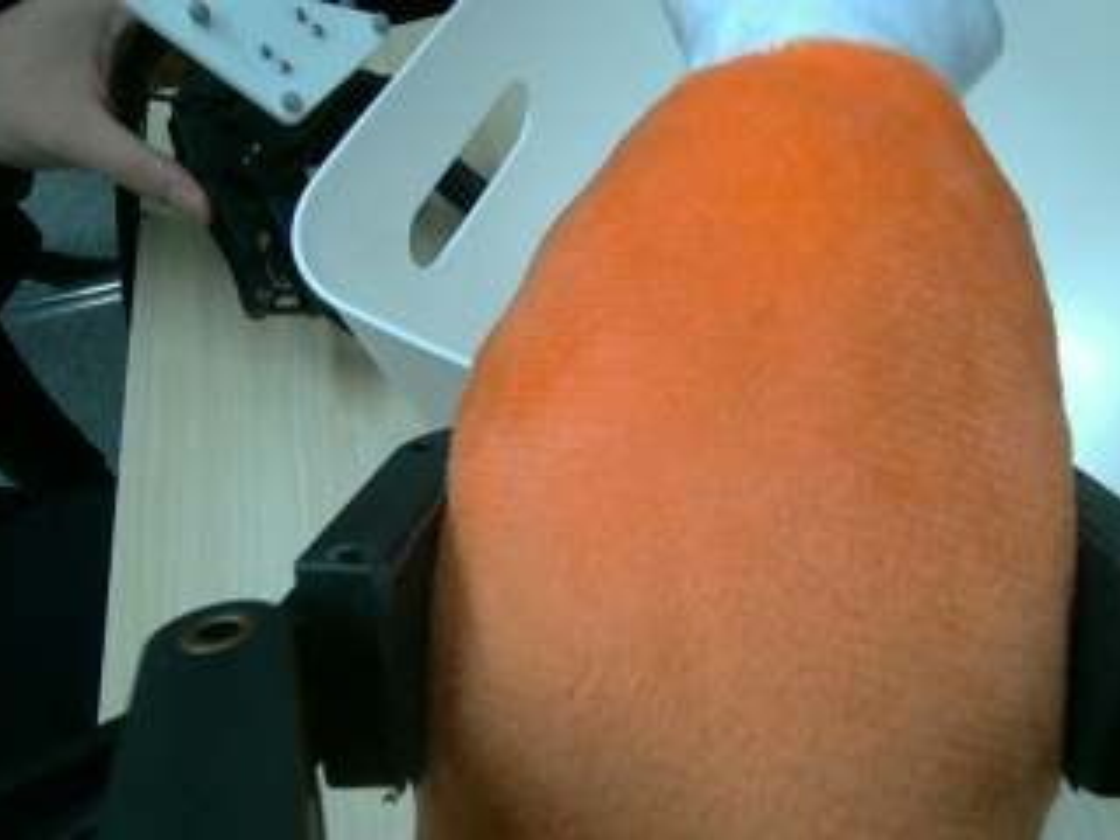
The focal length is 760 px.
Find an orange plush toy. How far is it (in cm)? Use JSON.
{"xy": [754, 586], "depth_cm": 6.3}
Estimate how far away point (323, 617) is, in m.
0.067
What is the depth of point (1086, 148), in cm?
27.6
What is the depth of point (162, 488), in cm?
32.8
